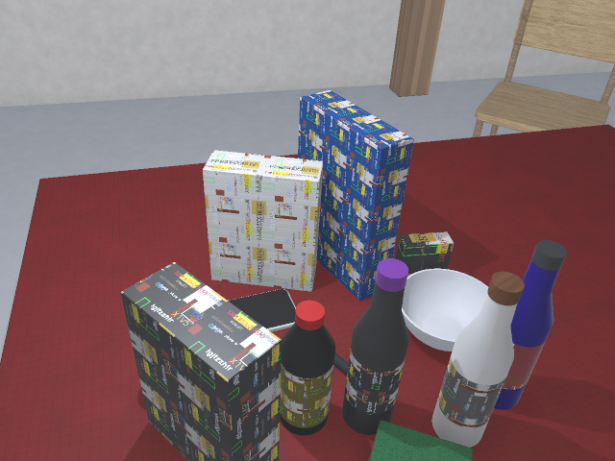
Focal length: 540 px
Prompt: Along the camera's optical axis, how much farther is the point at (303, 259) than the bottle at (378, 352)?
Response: 23.9 cm

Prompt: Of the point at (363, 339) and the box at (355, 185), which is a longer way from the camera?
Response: the box at (355, 185)

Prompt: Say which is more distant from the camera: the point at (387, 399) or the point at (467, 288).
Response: the point at (467, 288)

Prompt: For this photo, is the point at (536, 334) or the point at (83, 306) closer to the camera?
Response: the point at (536, 334)

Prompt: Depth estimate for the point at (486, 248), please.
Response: 93.5 cm

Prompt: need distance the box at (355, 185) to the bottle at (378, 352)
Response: 25.9 cm

